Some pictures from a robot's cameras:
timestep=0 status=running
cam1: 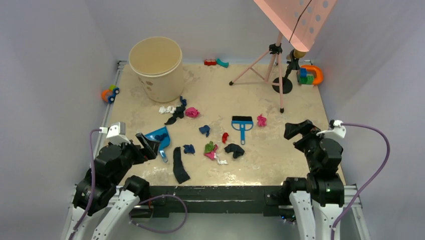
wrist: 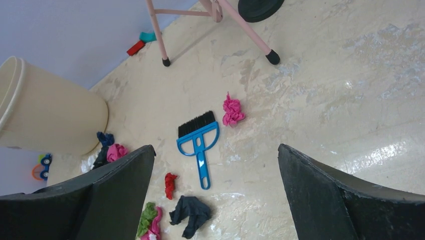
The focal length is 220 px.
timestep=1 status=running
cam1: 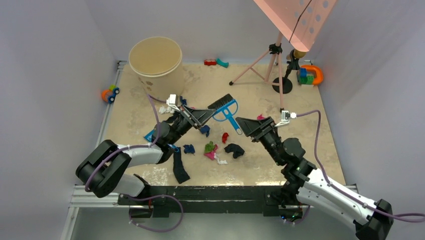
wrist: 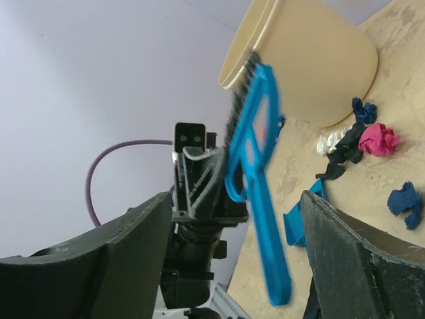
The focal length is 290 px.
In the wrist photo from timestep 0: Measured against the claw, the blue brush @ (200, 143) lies left.
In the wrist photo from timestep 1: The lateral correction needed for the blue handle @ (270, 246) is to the right.
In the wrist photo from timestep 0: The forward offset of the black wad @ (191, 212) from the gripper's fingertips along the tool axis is 69 mm.
